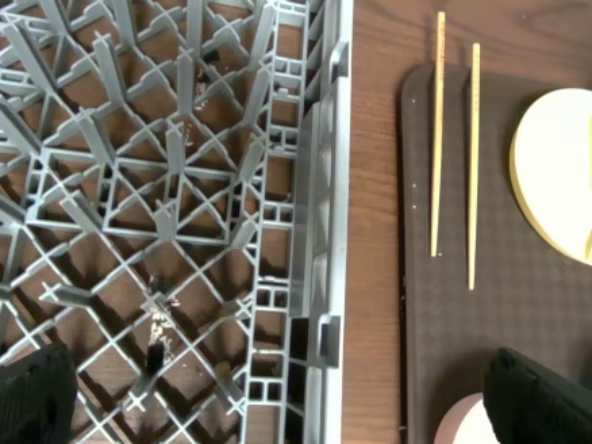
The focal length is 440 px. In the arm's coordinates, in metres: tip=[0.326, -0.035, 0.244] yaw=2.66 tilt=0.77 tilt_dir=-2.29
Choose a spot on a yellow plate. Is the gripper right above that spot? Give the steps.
Yellow plate: at (550, 150)
Spot straight below the gripper: (205, 348)
Offset right in the picture ≈ 0.331 m
Offset up in the picture ≈ 0.191 m
Picture right, in the arm's axes = (cos(yaw), sin(yaw)) = (cos(2.66), sin(2.66)) = (-0.886, 0.463)
Picture up, in the arm's axes = (-sin(yaw), cos(yaw)) = (-0.463, -0.886)
Move = offset right × picture right + offset up × picture up = 0.331 × (-0.886, 0.463) + 0.191 × (-0.463, -0.886) = (-0.382, -0.016) m
New position = tip + move = (0.326, -0.035) + (-0.382, -0.016) = (-0.056, -0.051) m
Distance to move = √((-0.382)² + (-0.016)²) = 0.382 m
Lined up (within 0.02 m)? 0.382 ≥ 0.02, so no
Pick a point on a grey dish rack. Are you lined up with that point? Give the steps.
Grey dish rack: at (33, 192)
Spot straight below the gripper: (205, 348)
Offset right in the picture ≈ -0.132 m
Offset up in the picture ≈ 0.108 m
Picture right, in the arm's axes = (cos(yaw), sin(yaw)) = (cos(2.66), sin(2.66)) = (-0.886, 0.463)
Picture up, in the arm's axes = (-sin(yaw), cos(yaw)) = (-0.463, -0.886)
Move = offset right × picture right + offset up × picture up = -0.132 × (-0.886, 0.463) + 0.108 × (-0.463, -0.886) = (0.067, -0.157) m
New position = tip + move = (0.326, -0.035) + (0.067, -0.157) = (0.393, -0.192) m
Distance to move = √(0.067² + (-0.157)²) = 0.171 m
Lined up (within 0.02 m)? 0.171 ≥ 0.02, so no
